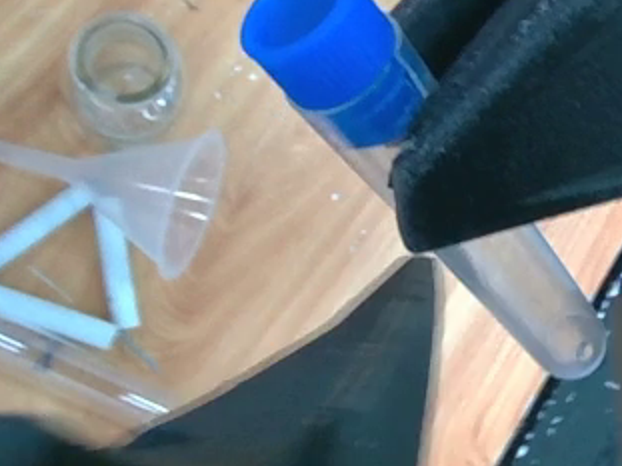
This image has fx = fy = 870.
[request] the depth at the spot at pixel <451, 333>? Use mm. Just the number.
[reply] 421
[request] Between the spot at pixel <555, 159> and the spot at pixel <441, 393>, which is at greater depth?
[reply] spot at pixel <441, 393>
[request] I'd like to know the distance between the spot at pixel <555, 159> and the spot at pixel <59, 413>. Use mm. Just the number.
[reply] 333
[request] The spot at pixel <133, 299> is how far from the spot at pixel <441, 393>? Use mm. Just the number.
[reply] 145
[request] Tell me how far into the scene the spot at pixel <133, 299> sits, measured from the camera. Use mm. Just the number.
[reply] 391
